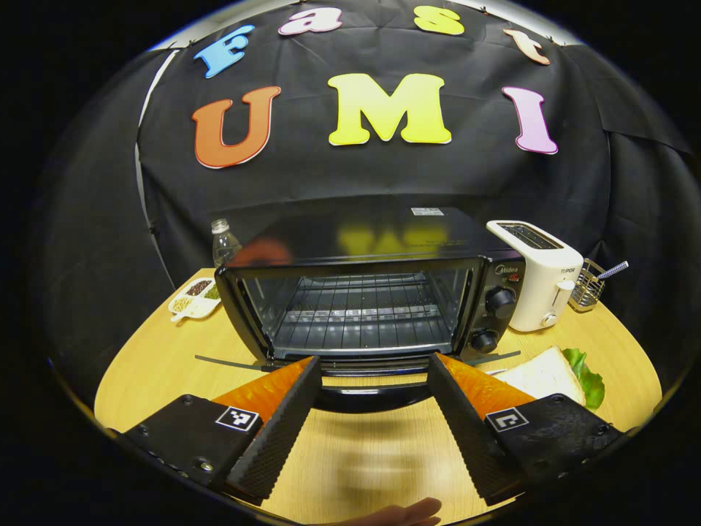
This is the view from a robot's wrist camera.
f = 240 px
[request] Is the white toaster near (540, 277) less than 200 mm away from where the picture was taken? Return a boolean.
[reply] false
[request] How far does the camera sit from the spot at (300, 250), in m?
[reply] 0.232 m
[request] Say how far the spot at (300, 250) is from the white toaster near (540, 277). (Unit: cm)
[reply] 30.9 cm
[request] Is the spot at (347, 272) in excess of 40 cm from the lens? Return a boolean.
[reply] false
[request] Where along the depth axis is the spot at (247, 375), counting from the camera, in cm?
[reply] 28.9 cm
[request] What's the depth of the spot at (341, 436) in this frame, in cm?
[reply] 19.5 cm
